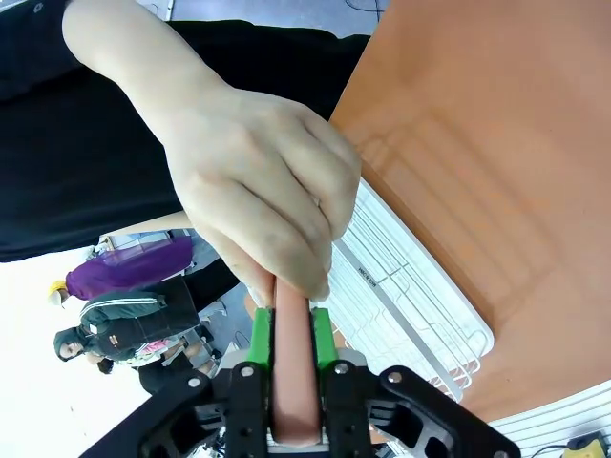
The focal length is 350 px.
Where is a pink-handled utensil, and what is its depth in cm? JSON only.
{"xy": [293, 391], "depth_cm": 10.3}
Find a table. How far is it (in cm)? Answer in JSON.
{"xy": [477, 143], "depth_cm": 38.6}
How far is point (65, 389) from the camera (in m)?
3.861
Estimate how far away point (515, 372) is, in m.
0.441
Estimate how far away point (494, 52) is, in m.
0.319
